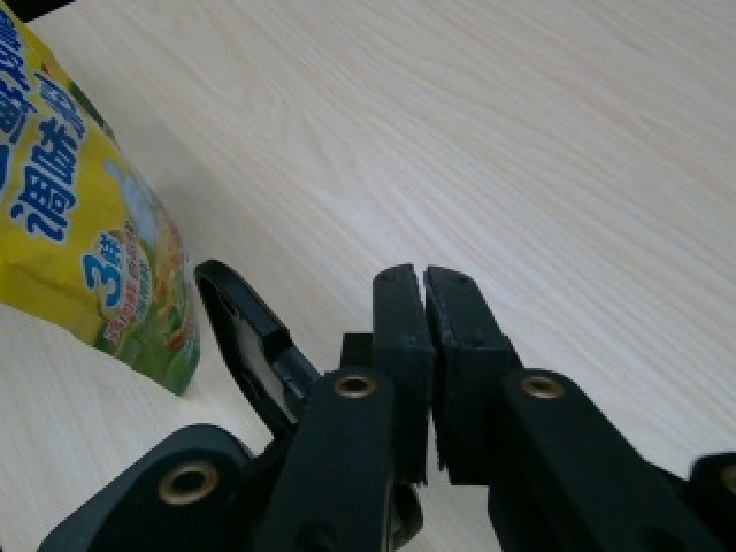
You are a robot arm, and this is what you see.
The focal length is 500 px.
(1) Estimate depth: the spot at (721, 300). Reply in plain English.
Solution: The camera is separated from the spot at (721, 300) by 268 millimetres.
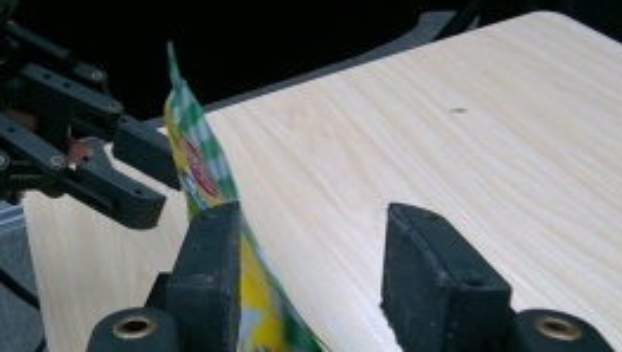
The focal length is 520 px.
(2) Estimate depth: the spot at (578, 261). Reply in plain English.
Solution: The camera is separated from the spot at (578, 261) by 358 millimetres.
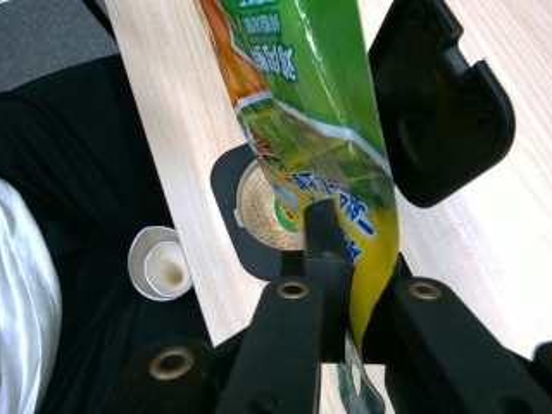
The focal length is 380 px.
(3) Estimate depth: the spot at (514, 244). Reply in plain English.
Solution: The camera is separated from the spot at (514, 244) by 253 millimetres.
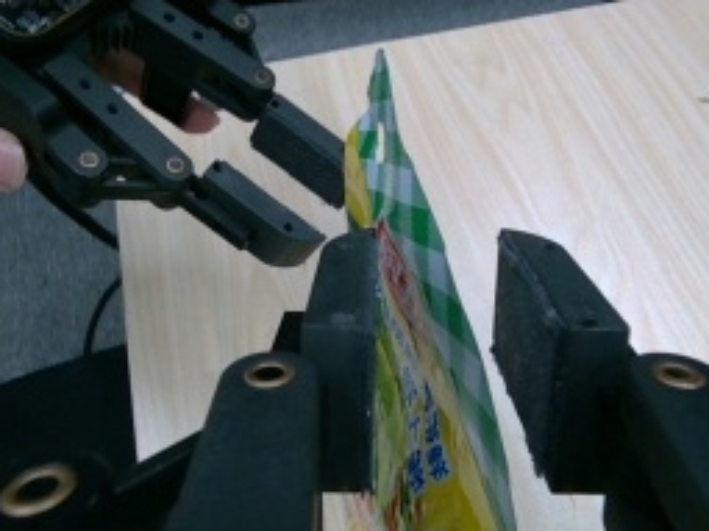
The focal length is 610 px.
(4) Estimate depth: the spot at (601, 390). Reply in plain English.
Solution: The camera is separated from the spot at (601, 390) by 75 millimetres.
